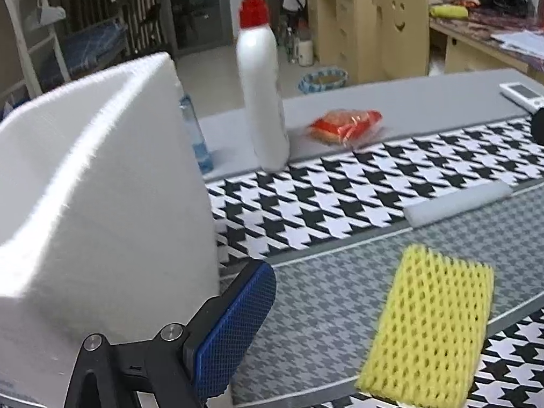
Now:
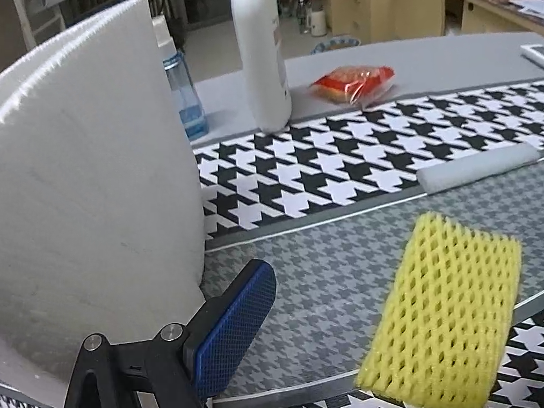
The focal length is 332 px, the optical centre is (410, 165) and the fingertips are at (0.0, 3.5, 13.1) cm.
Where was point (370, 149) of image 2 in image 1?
[361, 188]
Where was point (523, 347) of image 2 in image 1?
[497, 355]
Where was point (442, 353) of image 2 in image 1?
[427, 359]
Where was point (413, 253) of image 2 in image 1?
[402, 278]
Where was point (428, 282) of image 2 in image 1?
[415, 302]
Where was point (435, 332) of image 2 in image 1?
[421, 342]
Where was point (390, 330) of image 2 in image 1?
[384, 342]
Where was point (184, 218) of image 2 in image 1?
[200, 247]
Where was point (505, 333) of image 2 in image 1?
[480, 343]
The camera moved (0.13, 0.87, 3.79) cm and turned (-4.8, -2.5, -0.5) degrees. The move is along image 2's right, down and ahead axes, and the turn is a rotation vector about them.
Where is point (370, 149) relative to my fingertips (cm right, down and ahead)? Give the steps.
In image 1: (361, 188)
Lens distortion: small
Without the rotation = (361, 188) rotated by (4.8, 2.5, 0.5) degrees = (376, 160)
Shift in y = 160 − 149 = 11 px
Pixels from centre = 160 − 165 = -5 px
Depth = (focal length × move down − pixels from centre × move ahead) / shift = (332 × 0.87 − (-5) × 3.79) / 11 = (288.84 − (-18.95)) / 11 = 307.79 / 11 = 28.0 cm
Right of the camera = (x − centre x) × depth / focal length = (370 − 410) × 28.0 / 332 = -3.4 cm
Down from the camera = (y − centre y) × depth / focal length = (149 − 165) × 28.0 / 332 = -1.3 cm
Offset = (right, down, depth) − fingertips = (-3.4, -1.3, 28.0) − (0.0, 3.5, 13.1) = (-3.4, -4.8, 14.9) cm
If I closed now, would that point be between the fingertips? no
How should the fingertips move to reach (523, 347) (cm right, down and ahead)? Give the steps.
In image 1: (497, 355)
Lens distortion: too large to triangulate
Depth by eye ≈ 15.7 cm
Right of the camera ≈ 6.3 cm
Down from the camera ≈ 10.1 cm
Offset = (right, down, depth) − fingertips = (6.3, 10.1, 15.7) − (0.0, 3.5, 13.1) = (6.3, 6.6, 2.6) cm
If I closed now, would that point be between the fingertips? no
